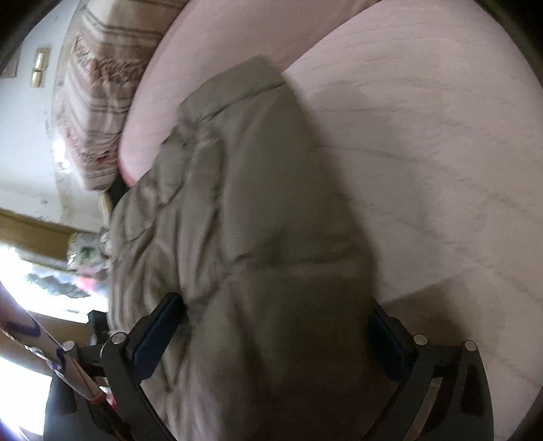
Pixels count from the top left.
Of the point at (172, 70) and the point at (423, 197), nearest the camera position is the point at (423, 197).
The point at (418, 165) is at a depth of 9.6 cm.
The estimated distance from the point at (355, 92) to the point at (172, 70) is 30.7 cm.
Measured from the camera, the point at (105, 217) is 68.5 cm away.
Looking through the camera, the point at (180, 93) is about 27.5 cm away.
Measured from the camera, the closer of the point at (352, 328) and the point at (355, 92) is the point at (352, 328).
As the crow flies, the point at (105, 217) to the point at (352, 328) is 95.5 cm.
